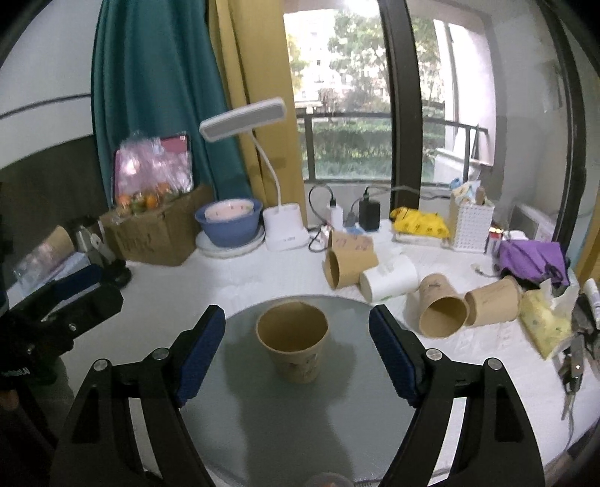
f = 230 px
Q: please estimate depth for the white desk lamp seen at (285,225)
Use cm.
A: 55 cm.
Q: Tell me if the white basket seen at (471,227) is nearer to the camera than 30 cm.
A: No.
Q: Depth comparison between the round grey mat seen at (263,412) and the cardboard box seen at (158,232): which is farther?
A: The cardboard box.
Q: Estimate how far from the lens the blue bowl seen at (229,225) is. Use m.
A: 0.47 m.
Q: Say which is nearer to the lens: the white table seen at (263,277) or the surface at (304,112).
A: The white table seen at (263,277).
